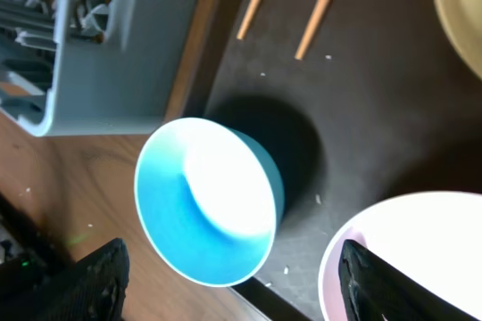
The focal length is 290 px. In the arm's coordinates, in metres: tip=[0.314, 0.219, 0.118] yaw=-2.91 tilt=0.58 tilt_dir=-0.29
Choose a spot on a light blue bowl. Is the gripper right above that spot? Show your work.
Light blue bowl: pixel (210, 194)
Going straight down, the gripper lands at: (319, 185)
Error right in the image ≈ -0.092 m
Error up in the image ≈ -0.019 m
Image right, in the arm's axes = (cos(yaw), sin(yaw)) = (cos(-2.91), sin(-2.91)) = (-0.973, -0.230)
Image up, in the arm's axes = (-sin(yaw), cos(yaw)) = (0.230, -0.973)
Move = error right * image right + error up * image up = -0.092 * (-0.973, -0.230) + (-0.019) * (0.230, -0.973) = (0.085, 0.040) m
New position = tip + move = (0.314, 0.219) + (0.085, 0.040) = (0.399, 0.259) m
Length of the move = sqrt(0.085^2 + 0.040^2) = 0.094 m
Lined up (within 0.02 m)? 0.094 >= 0.02, so no
